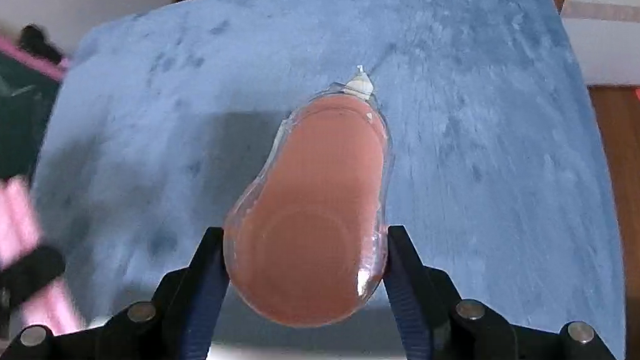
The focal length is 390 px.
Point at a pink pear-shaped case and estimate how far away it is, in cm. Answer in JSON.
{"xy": [311, 214], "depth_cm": 10.2}
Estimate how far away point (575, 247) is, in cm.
24.6
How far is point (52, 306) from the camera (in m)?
0.126
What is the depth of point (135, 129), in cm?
41.2
